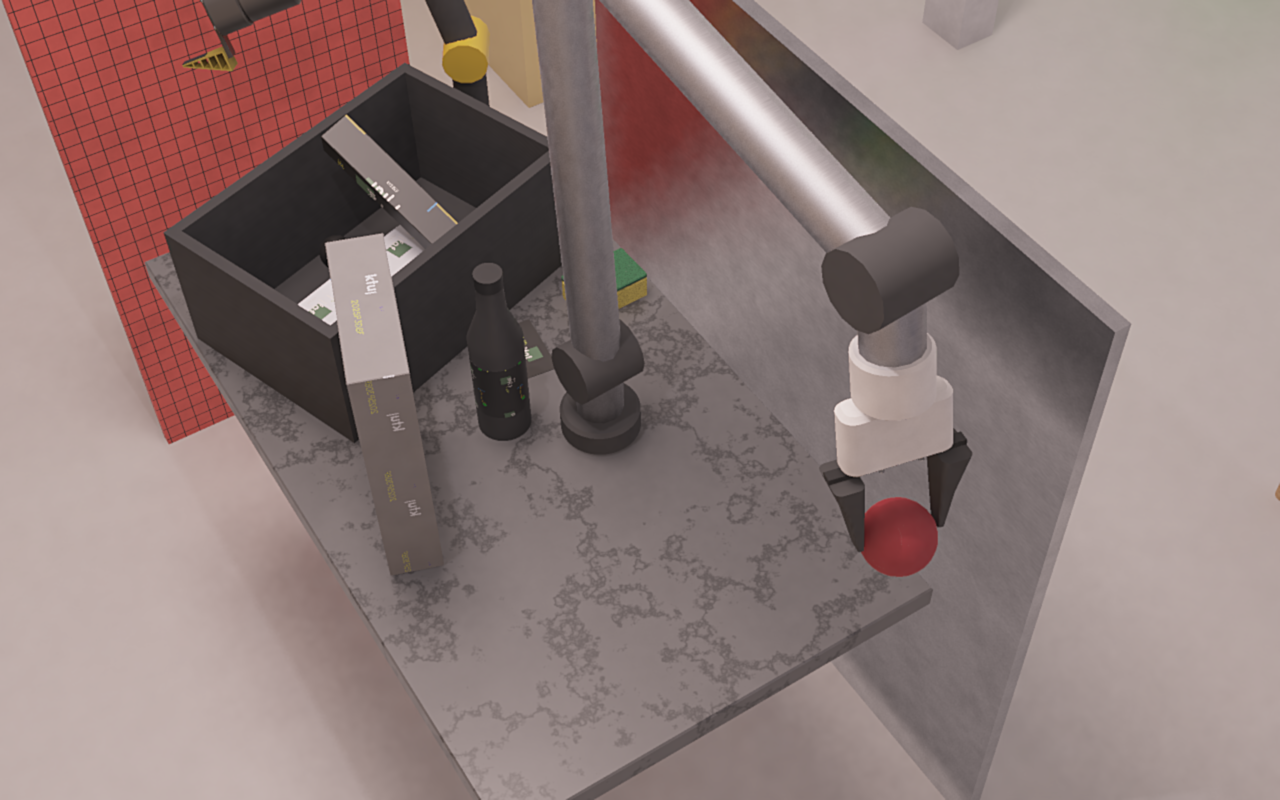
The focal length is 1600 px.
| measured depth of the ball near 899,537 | 4.3 ft |
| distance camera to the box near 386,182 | 5.9 ft |
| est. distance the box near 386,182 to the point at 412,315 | 0.5 ft |
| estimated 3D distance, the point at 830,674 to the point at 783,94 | 3.1 ft |
